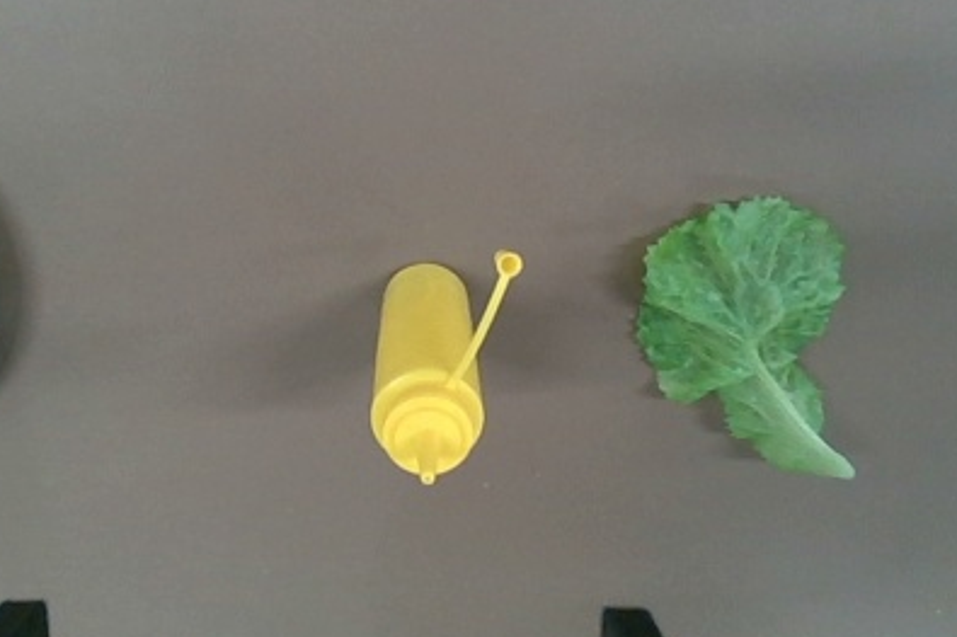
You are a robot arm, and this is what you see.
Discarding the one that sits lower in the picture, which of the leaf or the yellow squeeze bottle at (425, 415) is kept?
the leaf
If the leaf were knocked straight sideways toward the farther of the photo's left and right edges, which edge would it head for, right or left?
left
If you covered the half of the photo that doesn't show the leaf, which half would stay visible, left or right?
right
